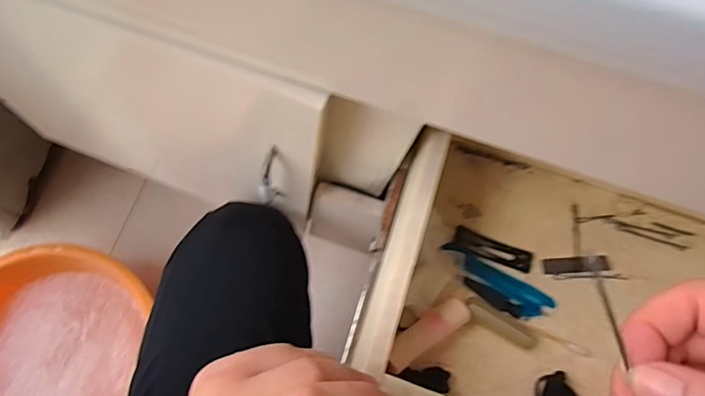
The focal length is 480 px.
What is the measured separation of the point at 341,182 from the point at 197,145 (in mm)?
567

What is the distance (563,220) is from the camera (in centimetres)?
43.1

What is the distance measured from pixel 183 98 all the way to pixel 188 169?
14.7 centimetres

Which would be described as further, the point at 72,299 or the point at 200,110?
the point at 200,110

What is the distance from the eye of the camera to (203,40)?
0.827m

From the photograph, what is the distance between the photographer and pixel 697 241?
1.436 ft

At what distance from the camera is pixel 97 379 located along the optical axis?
2.361 feet

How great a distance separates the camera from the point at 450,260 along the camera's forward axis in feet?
1.317

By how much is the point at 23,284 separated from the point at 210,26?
1.710ft

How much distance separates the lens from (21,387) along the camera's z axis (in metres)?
0.689

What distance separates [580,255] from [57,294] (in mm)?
734

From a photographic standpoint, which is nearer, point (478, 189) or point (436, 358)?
point (436, 358)

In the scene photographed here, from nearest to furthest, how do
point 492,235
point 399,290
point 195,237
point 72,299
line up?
1. point 399,290
2. point 492,235
3. point 195,237
4. point 72,299

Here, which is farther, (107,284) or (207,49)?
(207,49)

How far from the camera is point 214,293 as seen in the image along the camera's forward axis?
1.541ft

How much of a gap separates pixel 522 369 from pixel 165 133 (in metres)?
0.730

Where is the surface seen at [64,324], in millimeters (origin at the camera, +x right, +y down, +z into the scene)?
(-456, 199, 719)

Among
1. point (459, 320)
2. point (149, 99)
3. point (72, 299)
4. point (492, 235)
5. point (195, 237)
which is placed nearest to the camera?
point (459, 320)

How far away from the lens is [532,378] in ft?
1.282

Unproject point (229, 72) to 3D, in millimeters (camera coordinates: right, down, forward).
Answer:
(-235, -239, 895)

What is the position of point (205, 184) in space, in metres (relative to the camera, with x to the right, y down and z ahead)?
(-0.306, -0.028, 0.970)

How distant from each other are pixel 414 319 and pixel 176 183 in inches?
27.04

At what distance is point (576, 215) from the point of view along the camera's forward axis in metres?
0.433
